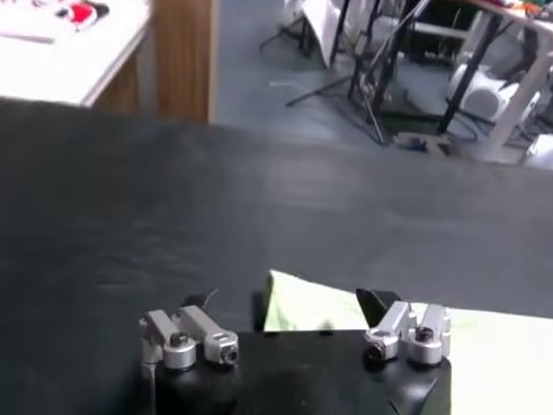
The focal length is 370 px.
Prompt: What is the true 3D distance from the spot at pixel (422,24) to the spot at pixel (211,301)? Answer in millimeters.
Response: 3911mm.

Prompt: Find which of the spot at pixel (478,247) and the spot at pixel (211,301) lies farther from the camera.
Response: The spot at pixel (478,247).

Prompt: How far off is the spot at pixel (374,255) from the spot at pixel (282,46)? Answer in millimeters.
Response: 3118mm.

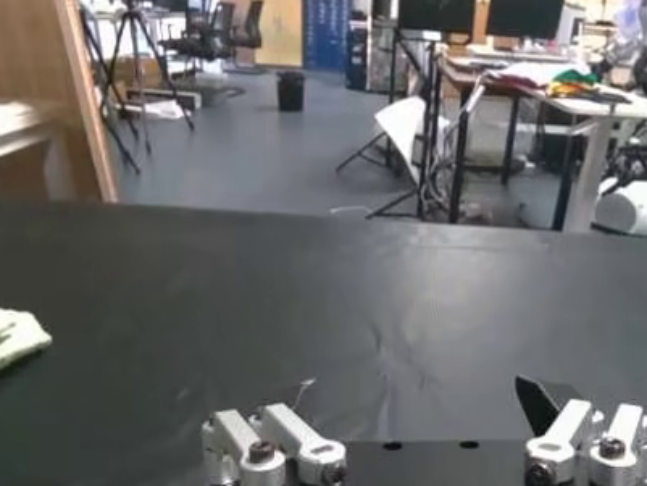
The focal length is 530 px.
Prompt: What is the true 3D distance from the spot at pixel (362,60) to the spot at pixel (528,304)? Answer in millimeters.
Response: 6494mm.

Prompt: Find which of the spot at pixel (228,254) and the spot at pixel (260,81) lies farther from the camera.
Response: The spot at pixel (260,81).

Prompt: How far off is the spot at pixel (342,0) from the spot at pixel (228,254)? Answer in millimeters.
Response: 7128mm.

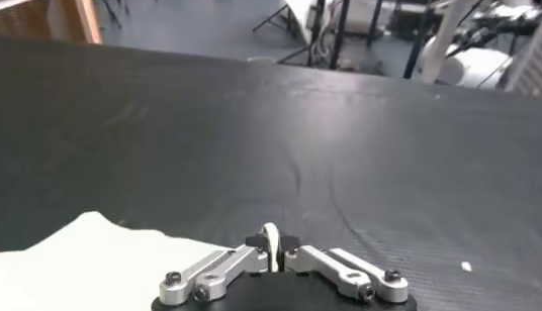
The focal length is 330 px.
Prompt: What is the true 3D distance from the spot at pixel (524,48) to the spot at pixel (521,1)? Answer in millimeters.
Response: 1772mm.

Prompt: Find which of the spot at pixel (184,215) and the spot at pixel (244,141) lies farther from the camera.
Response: The spot at pixel (244,141).

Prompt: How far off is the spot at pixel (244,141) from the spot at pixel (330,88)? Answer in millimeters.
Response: 170mm.

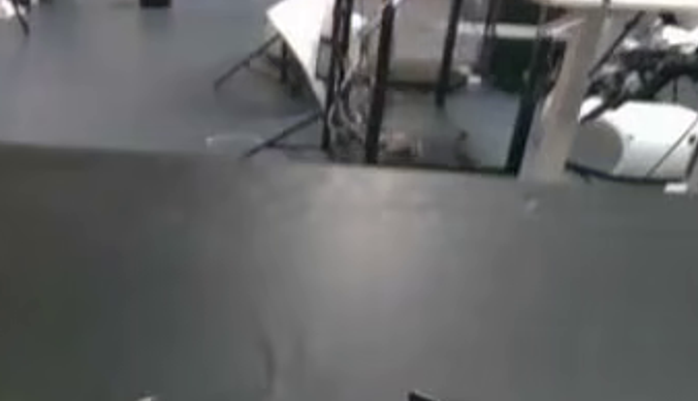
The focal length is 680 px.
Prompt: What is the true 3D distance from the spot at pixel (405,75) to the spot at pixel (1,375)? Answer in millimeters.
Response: 3487mm.

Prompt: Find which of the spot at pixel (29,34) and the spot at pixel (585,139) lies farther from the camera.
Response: The spot at pixel (29,34).

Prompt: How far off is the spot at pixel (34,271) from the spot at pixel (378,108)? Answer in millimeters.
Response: 1917mm.

